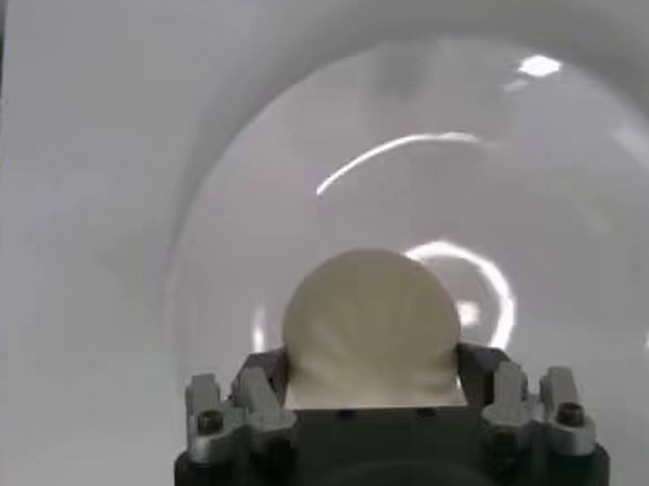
I'd like to know the distance between the plate located at 576,240 and the baozi located at 373,325. I need it in centimeters.
=> Close to 16.6cm.
Which is nearer in depth, the plate located at 576,240 or the baozi located at 373,325?
=> The baozi sits closer.
What's the straight distance from the spot at 131,356 over to the spot at 197,56? I need it in centimeters.
=> Around 18.0cm, point to point.
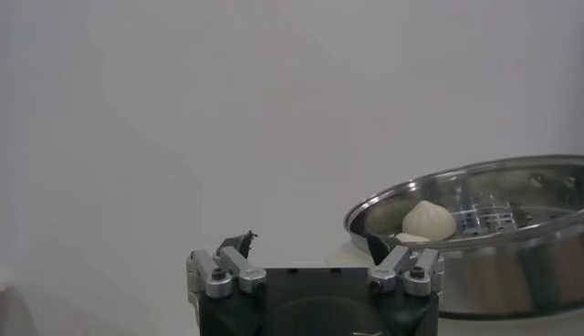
I'd like to know the distance between the steamer located at 511,264 and the baozi located at 429,221. I need it in centimeters.
=> Close to 15.7cm.
Which is nearer in depth, the steamer located at 511,264 or the spot at 37,18?
=> The steamer located at 511,264 sits closer.
What's the straight distance from the spot at 480,127 over to the spot at 243,70? I need it in centimeters.
=> Around 55.1cm, point to point.
